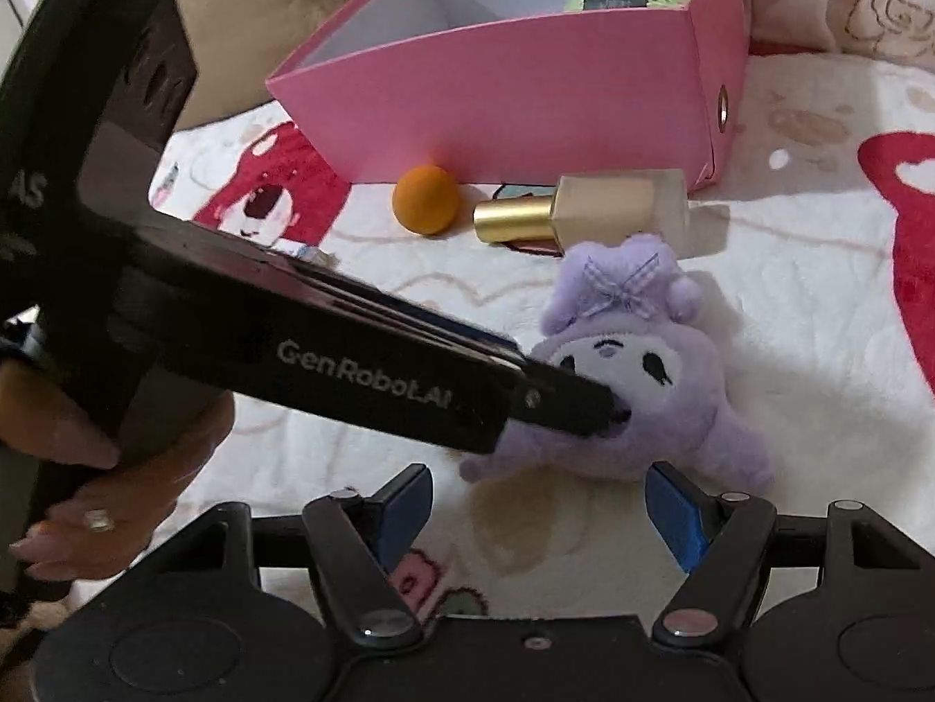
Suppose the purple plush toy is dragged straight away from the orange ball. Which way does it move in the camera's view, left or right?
right

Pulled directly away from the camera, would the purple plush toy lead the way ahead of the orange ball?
no

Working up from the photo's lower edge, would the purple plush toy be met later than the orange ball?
no

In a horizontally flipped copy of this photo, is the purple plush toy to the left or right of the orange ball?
left

